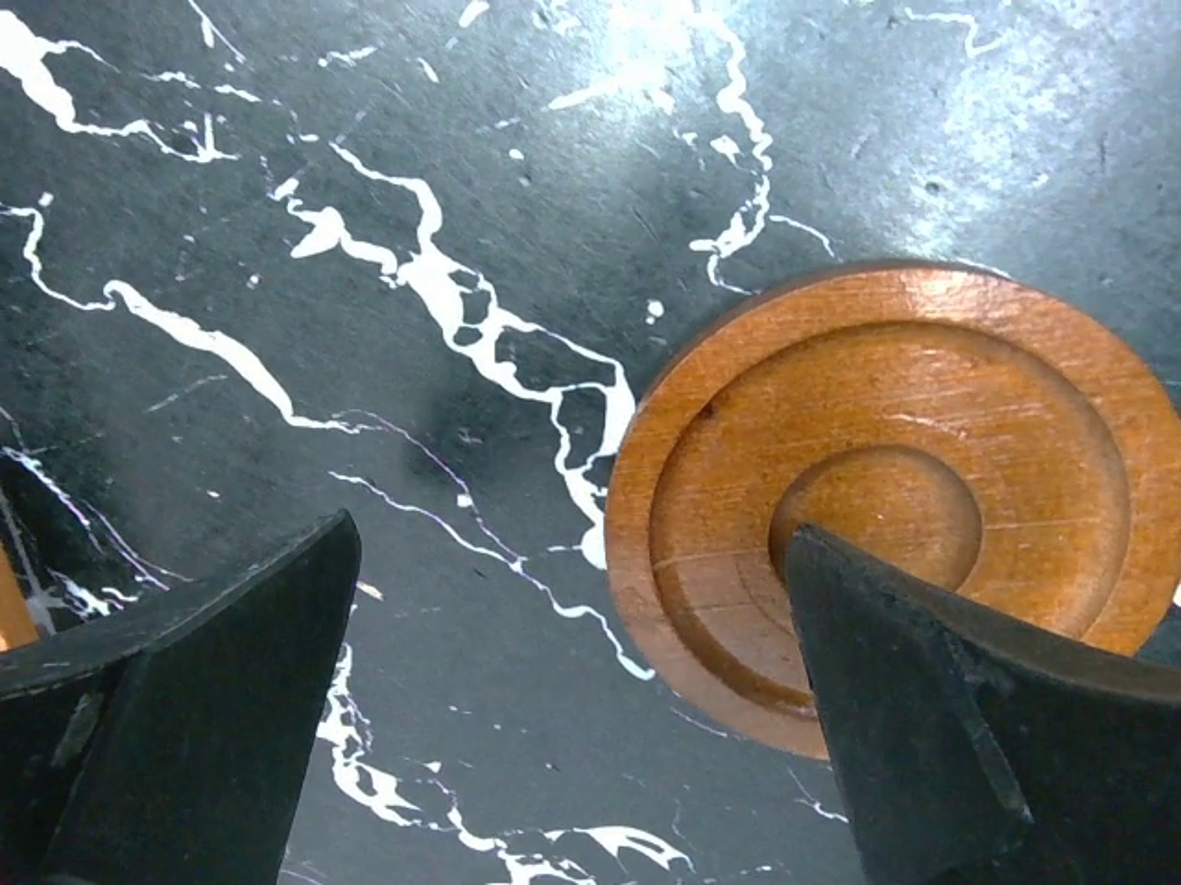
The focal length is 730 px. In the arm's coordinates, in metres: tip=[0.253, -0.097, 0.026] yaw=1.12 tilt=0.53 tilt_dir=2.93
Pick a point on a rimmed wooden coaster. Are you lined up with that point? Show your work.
Rimmed wooden coaster: at (945, 415)
Going straight down, the gripper lands at: (577, 511)
Error right in the image ≈ 0.071 m
Error up in the image ≈ 0.029 m
Image right, in the arm's axes = (cos(yaw), sin(yaw)) = (cos(1.12), sin(1.12)) = (0.436, 0.900)
Image up, in the arm's axes = (-sin(yaw), cos(yaw)) = (-0.900, 0.436)
Move = error right * image right + error up * image up = 0.071 * (0.436, 0.900) + 0.029 * (-0.900, 0.436) = (0.005, 0.077) m
Target = tip + move = (0.253, -0.097) + (0.005, 0.077) = (0.258, -0.020) m
Distance to move = sqrt(0.005^2 + 0.077^2) = 0.077 m
Lined up (within 0.02 m)? 0.077 >= 0.02, so no
